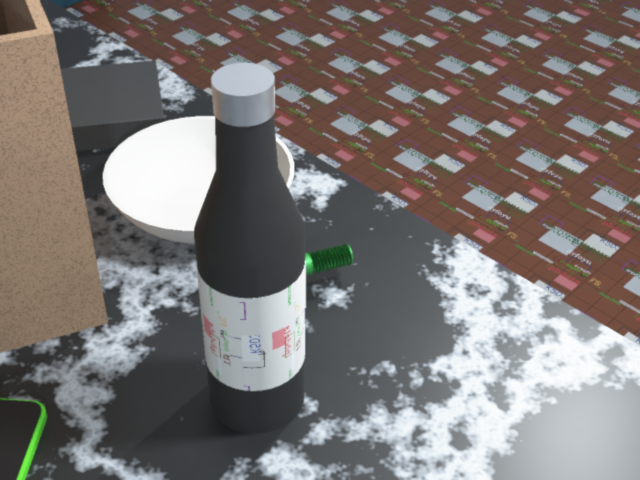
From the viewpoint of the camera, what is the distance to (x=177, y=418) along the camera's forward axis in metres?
0.587

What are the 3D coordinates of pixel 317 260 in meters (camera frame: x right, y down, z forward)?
(-0.002, 0.014, 0.662)

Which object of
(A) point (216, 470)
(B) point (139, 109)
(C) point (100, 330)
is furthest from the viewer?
(B) point (139, 109)

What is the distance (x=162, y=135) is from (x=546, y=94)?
1906 mm

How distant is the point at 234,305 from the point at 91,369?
0.156 m

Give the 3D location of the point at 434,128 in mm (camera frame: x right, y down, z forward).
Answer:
(286, -278, 2370)

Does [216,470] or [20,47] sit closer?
[20,47]

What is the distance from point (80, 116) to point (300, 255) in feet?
1.175

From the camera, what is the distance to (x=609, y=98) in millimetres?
2487

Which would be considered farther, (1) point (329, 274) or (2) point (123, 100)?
(2) point (123, 100)

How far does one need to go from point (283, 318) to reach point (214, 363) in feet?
0.191

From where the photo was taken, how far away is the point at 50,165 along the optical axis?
55.3 centimetres

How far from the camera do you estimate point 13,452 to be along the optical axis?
1.824 ft

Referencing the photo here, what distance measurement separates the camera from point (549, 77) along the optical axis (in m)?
2.562

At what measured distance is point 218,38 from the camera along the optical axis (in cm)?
269.8

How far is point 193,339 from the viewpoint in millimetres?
637

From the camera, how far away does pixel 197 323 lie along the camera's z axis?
2.127 feet

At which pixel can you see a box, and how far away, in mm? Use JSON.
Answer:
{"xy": [111, 102], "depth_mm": 808}
